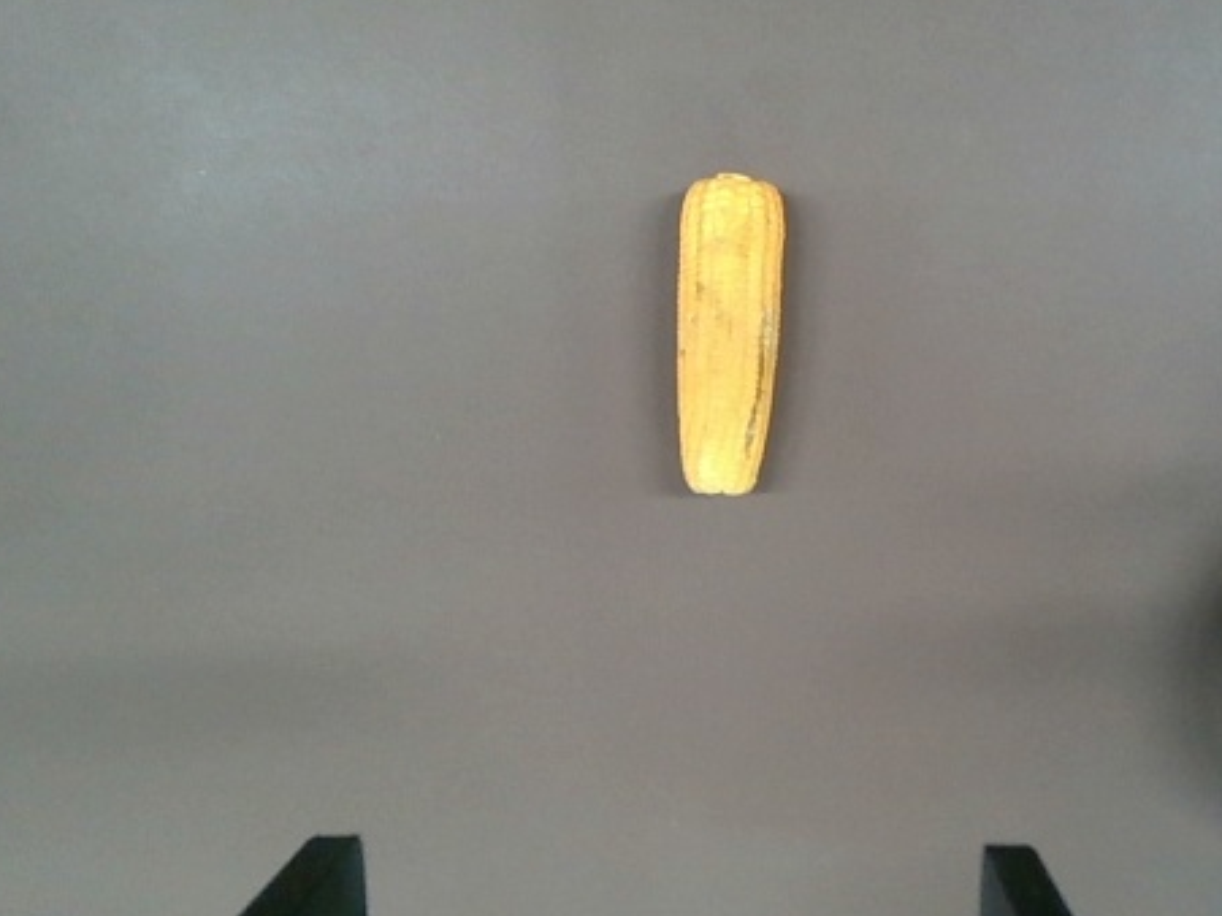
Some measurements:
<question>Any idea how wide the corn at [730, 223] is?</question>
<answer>0.047 meters</answer>
